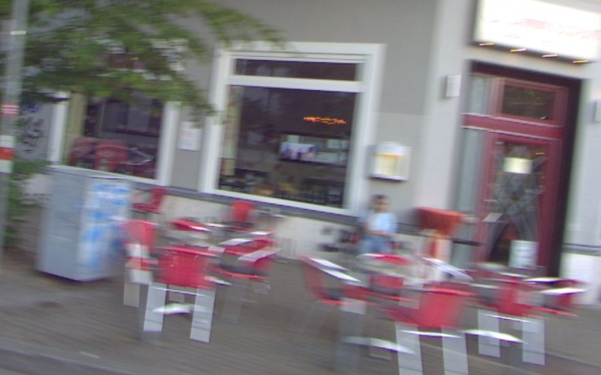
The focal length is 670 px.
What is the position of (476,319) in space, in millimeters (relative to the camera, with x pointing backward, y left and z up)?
(-8343, -1962, -1447)

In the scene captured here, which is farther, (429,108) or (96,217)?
(429,108)

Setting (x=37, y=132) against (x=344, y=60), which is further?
(x=37, y=132)

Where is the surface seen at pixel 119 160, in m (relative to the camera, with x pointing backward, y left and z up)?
(-12.35, 3.39, 0.48)

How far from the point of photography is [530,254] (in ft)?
36.8

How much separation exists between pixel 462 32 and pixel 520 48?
2.81 feet

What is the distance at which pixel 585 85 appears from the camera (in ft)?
36.0

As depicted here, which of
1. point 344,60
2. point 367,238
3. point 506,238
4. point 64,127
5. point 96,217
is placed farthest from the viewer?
point 506,238

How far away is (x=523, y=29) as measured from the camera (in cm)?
1028

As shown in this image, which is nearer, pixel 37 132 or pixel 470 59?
pixel 470 59

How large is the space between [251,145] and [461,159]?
25.6 ft

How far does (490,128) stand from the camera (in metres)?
10.7

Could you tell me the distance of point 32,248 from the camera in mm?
7849

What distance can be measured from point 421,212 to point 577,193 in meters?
2.74

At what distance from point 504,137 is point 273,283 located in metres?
4.52

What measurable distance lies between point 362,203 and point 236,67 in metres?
3.26

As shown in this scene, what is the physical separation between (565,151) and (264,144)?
25.1 ft

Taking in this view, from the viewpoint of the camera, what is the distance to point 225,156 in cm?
1157

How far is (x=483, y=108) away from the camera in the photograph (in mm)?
10636

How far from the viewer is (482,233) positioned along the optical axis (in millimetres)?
10806

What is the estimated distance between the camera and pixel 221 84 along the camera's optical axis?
1125cm

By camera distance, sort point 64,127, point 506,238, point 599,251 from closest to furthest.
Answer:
point 599,251, point 64,127, point 506,238

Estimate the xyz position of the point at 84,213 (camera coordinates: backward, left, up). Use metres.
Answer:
(-6.34, 2.10, -0.25)
